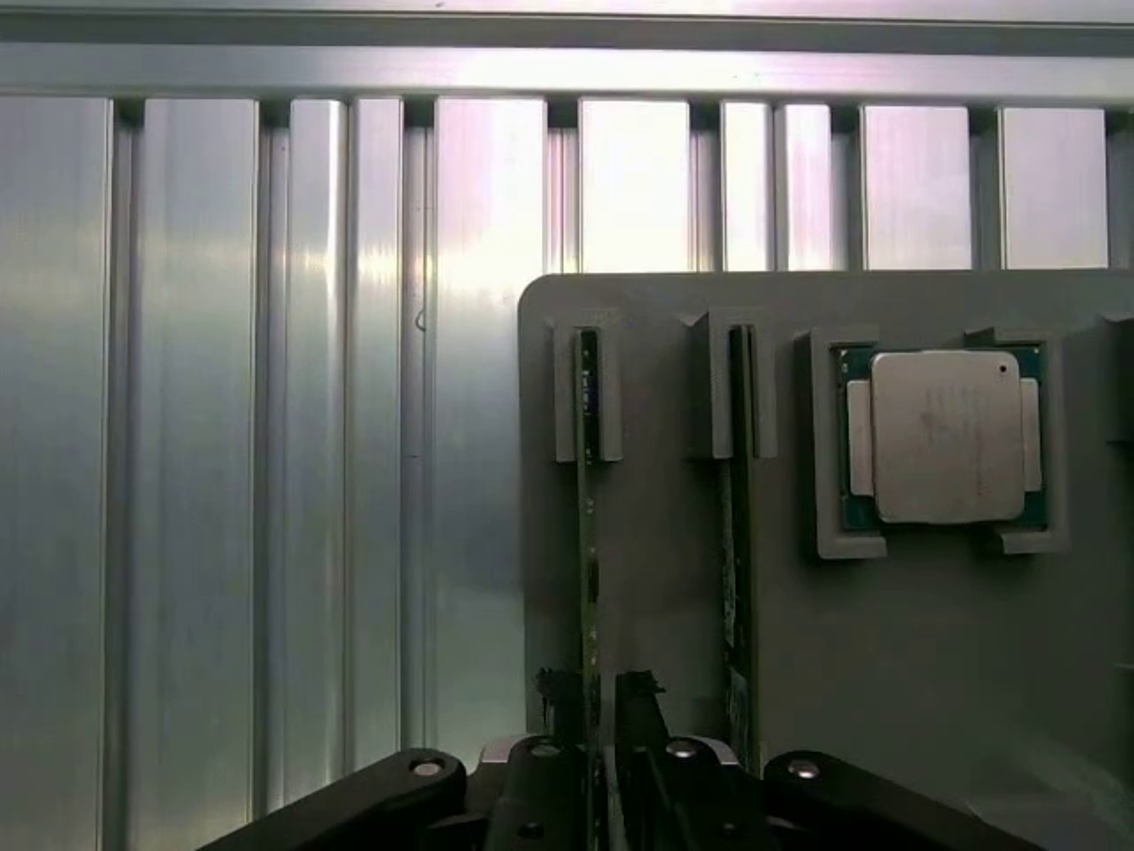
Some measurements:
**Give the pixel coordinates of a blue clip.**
I don't see a blue clip.

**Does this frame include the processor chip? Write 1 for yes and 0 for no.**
1

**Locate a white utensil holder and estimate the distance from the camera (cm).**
I don't see the white utensil holder anywhere in the frame.

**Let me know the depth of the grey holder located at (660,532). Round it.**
18 centimeters

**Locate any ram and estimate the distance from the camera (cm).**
(587,515), 16 centimeters

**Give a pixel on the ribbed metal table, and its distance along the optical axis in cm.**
(266,461), 19 centimeters

